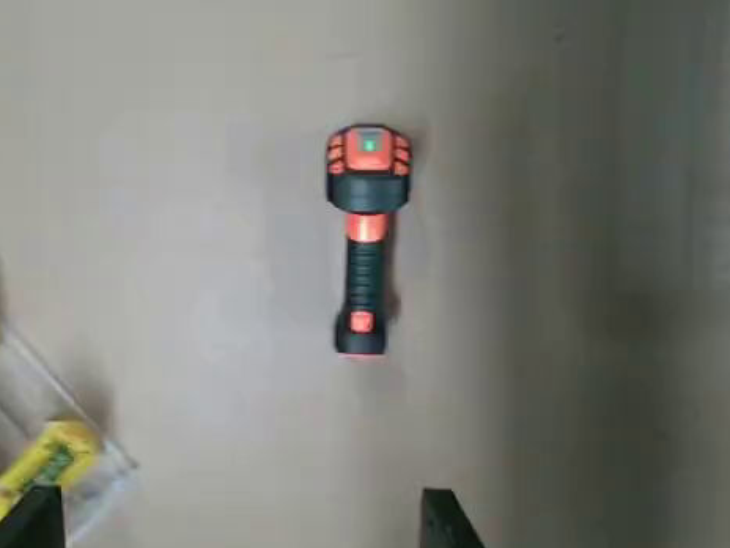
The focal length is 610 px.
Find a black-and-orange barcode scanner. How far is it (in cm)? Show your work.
Location: (367, 159)
Endpoints: (368, 125), (368, 355)
Size in pixels = 355 − 125 = 230 px
Physical size ≈ 19.3 cm
Distance from the camera = focal length × physical size ÷ size in pixels = 610 × 19.3 ÷ 230 = 51.2 cm
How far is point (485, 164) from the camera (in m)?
0.548
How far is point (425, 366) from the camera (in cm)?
59.9
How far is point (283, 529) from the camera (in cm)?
65.8
